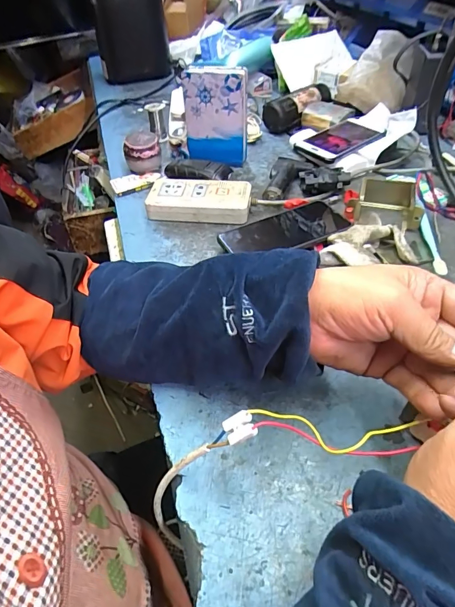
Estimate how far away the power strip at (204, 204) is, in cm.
57.2
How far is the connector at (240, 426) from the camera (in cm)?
28.3
